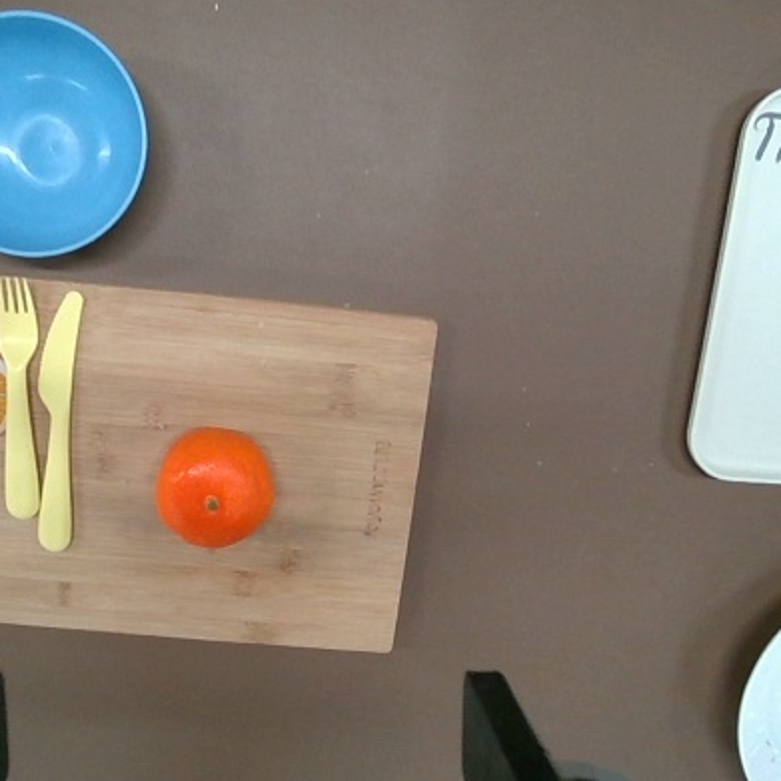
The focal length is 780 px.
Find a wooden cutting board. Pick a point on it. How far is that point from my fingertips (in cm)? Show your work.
Where the fingertips would meet: at (237, 688), depth ≈ 16.4 cm
Wooden cutting board: at (326, 382), depth ≈ 51.7 cm
Forward = object depth − fingertip depth = 51.7 − 16.4 = 35.3 cm
Right of the fingertips ≈ 3.7 cm
Down from the fingertips ≈ -7.1 cm
Straight-line distance = √(forward² + right² + down²) = √(35.3² + 3.7² + (-7.1)²) = 36.2 cm
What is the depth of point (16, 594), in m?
0.534
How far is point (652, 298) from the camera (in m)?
0.522
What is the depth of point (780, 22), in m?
0.492
